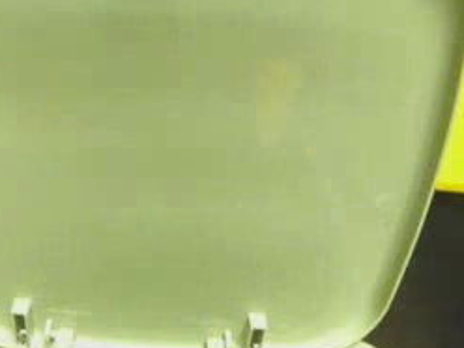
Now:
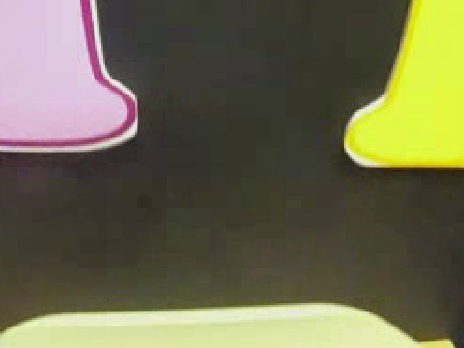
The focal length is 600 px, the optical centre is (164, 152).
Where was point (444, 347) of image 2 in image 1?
out of view
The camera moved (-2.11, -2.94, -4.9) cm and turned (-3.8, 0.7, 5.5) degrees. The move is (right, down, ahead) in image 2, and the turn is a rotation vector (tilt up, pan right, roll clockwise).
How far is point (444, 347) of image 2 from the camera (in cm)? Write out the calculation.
In image 1: out of view, so can't triangulate
Depth ≈ 55.7 cm
